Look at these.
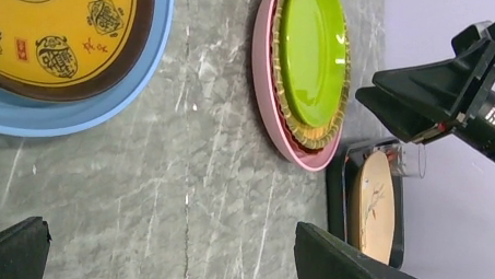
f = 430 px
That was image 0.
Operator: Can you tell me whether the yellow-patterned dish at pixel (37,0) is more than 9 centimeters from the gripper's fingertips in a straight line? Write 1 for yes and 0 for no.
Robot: 1
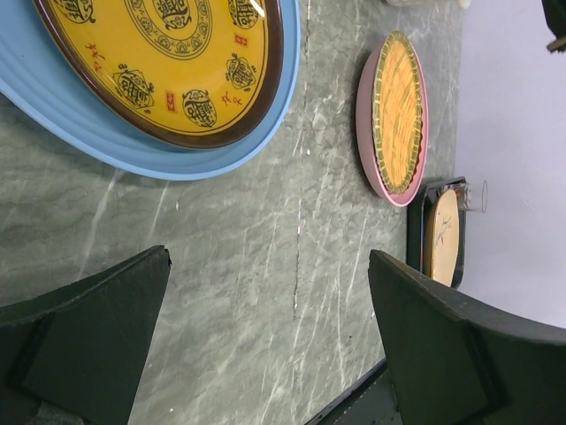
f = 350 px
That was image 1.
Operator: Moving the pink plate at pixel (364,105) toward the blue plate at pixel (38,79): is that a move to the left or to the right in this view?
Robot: Left
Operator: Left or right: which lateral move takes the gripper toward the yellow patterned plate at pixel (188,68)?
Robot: Left
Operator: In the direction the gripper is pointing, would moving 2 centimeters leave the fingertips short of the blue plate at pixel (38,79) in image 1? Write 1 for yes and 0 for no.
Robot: 1
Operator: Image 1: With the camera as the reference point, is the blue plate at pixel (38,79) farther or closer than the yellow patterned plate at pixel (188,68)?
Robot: Closer
